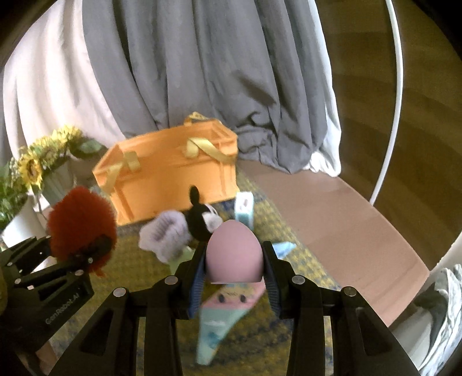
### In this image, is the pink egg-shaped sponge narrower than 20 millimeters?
no

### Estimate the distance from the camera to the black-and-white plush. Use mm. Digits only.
263

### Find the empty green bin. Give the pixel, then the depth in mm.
not visible

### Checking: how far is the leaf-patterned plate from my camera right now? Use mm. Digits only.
can't see any leaf-patterned plate

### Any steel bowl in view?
no

